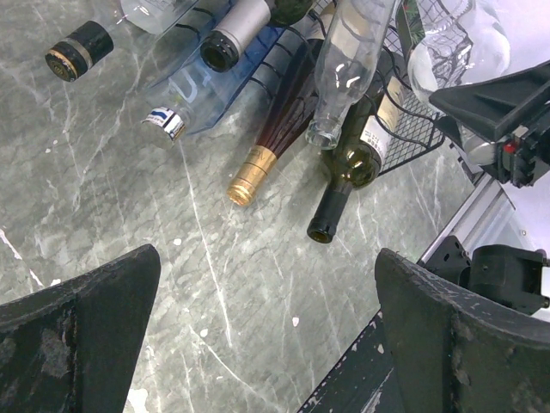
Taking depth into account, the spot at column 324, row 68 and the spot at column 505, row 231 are 518 mm apart.
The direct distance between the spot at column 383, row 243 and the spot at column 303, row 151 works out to 170 mm.
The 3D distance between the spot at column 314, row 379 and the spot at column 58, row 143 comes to 361 mm.
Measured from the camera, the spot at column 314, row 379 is 415 mm away.
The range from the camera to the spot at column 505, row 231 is 650 mm.
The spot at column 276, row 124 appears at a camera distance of 410 mm.
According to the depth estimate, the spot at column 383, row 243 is 512 mm from the camera.
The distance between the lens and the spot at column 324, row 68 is 325 mm.
